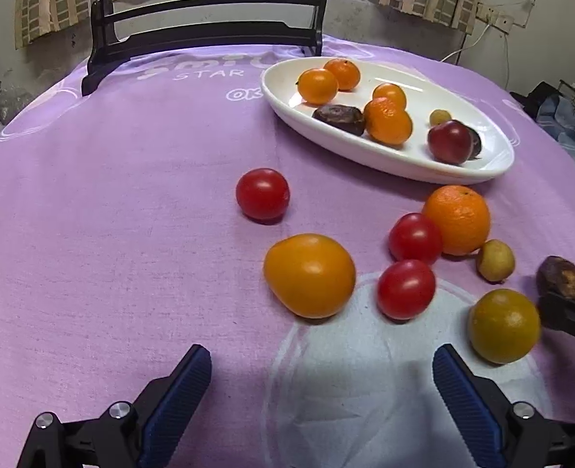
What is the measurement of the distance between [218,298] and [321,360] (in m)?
0.06

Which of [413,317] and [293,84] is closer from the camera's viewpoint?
[413,317]

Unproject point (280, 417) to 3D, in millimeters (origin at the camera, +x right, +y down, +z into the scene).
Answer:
(-4, 73, 105)

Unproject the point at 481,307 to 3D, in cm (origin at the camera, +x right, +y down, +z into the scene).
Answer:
(9.3, 3.4, 11.9)

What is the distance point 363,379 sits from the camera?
11.7 centimetres

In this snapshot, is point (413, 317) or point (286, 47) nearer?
point (413, 317)

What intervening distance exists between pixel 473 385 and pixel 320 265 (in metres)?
0.07

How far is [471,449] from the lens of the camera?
6.1 cm

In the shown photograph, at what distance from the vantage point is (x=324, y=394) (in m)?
0.11

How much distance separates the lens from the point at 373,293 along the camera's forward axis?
147 mm

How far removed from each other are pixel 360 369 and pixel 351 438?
0.03 m

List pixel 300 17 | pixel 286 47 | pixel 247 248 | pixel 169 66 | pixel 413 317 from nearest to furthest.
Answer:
pixel 413 317 → pixel 247 248 → pixel 169 66 → pixel 286 47 → pixel 300 17

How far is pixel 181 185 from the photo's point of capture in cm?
19.2

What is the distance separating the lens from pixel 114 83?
1.129 feet

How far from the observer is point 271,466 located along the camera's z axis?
0.09 meters

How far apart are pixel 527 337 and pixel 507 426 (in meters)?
0.07

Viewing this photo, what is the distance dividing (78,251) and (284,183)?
132 millimetres

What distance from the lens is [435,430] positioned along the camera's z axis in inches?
3.91

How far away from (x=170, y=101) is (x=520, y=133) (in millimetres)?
465

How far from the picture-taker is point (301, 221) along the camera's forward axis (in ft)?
0.58

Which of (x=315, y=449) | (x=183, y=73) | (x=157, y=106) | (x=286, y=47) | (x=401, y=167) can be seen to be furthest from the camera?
(x=286, y=47)

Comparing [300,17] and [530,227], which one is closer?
[530,227]

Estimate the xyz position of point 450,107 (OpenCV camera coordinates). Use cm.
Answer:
(19.5, -16.3, 31.0)
